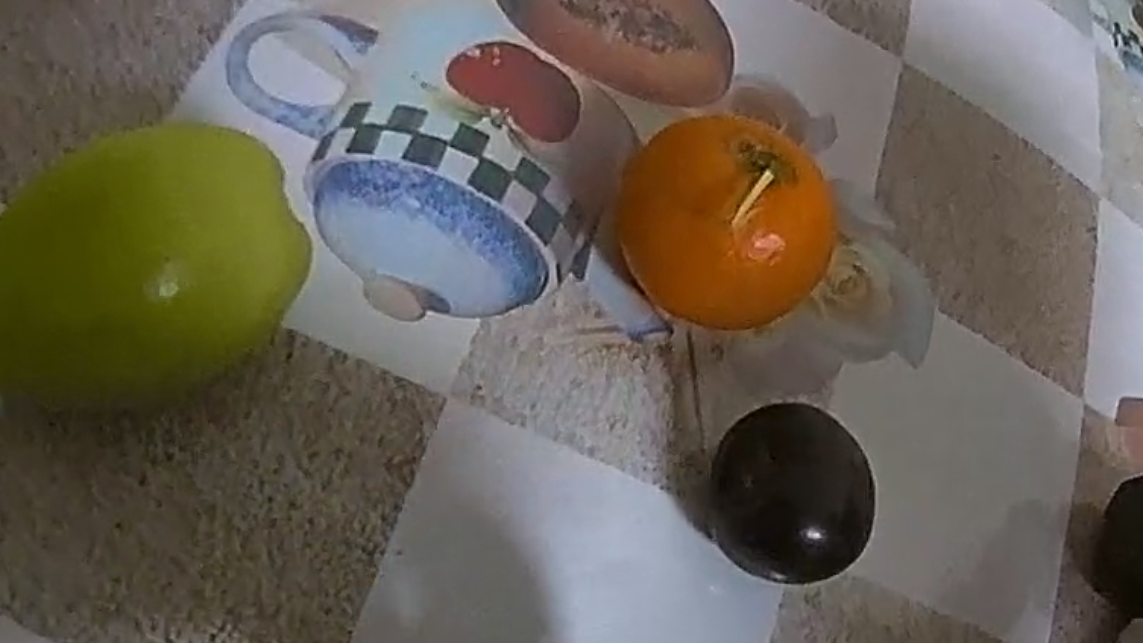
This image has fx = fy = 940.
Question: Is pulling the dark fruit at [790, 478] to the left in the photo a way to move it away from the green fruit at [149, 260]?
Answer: No.

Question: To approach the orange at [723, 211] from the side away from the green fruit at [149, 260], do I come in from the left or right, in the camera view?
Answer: Right.

